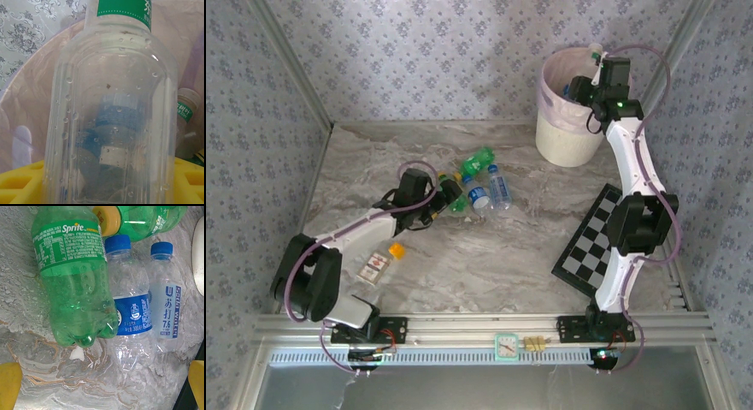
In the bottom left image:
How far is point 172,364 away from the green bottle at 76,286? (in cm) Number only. 32.8
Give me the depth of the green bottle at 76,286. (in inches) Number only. 5.0
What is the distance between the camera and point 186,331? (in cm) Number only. 40.8
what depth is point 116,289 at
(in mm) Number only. 183
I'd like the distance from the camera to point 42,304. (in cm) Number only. 16.7
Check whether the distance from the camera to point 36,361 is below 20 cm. Yes.
